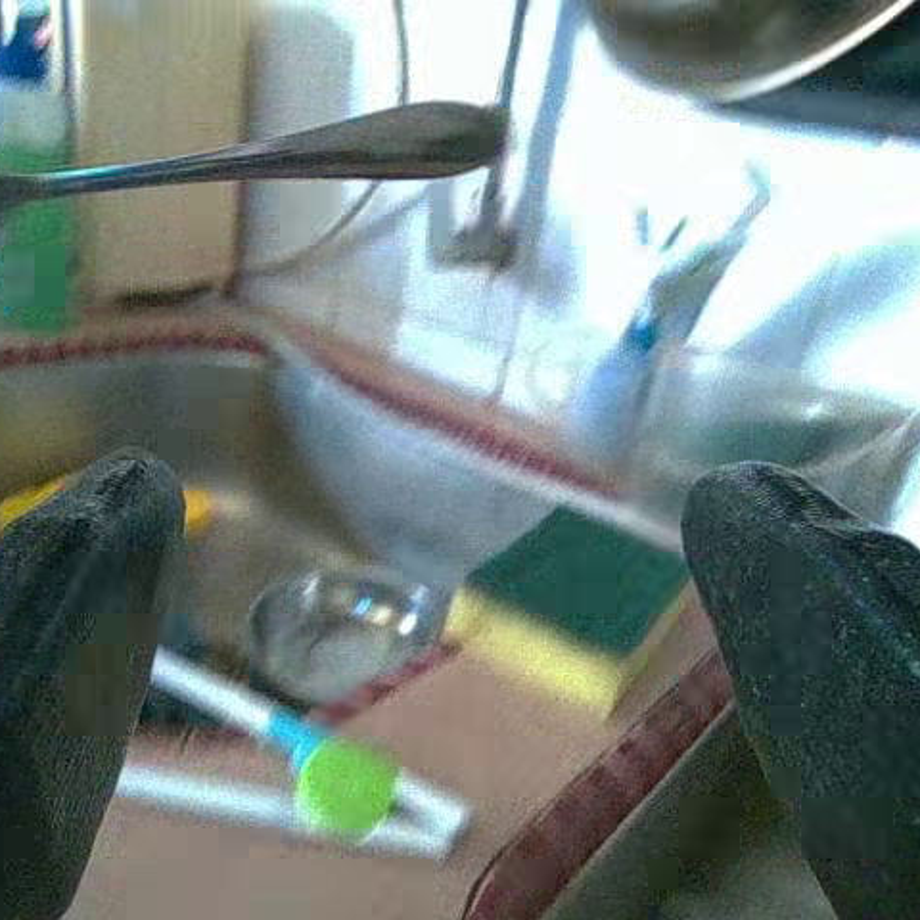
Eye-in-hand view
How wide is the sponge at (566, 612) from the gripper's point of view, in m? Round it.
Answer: Close to 0.07 m.
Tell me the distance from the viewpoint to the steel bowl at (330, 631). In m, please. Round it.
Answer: It's roughly 0.54 m from the lens.
